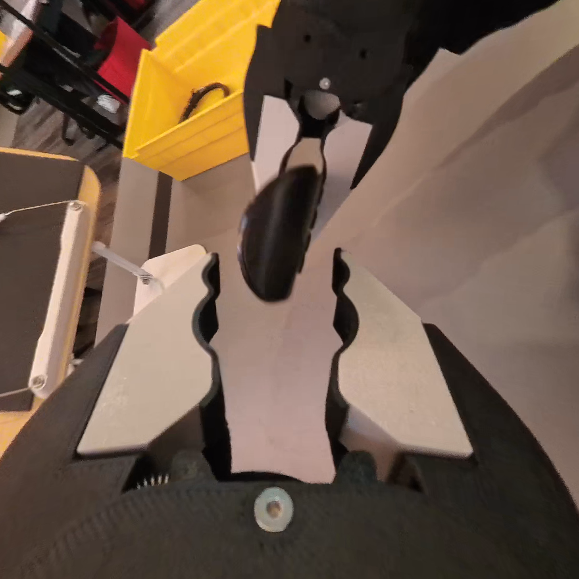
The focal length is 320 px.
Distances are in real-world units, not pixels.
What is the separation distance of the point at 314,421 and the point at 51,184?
40.1cm

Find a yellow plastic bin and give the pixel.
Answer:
(201, 112)

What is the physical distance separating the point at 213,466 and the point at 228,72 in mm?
613

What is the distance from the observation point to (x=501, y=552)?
4.7 centimetres

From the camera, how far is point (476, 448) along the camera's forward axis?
0.06m

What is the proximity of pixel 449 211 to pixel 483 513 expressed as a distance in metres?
0.30

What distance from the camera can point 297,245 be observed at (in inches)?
3.99

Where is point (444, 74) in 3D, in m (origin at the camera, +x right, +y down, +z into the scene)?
(0.164, -0.230, 0.347)

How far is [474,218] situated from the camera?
0.983 ft

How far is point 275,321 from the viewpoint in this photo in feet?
1.27

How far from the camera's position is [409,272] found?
1.043ft

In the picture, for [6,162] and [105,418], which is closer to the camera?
[105,418]

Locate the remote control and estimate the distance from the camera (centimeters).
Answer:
(273, 236), 9.5 centimeters

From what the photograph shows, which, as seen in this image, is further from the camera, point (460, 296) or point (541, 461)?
point (460, 296)

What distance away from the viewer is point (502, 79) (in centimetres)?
31.4

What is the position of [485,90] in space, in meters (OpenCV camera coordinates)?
(0.191, -0.195, 0.320)

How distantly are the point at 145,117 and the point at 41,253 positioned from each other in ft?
1.00

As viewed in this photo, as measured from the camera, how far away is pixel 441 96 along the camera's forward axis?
343 millimetres
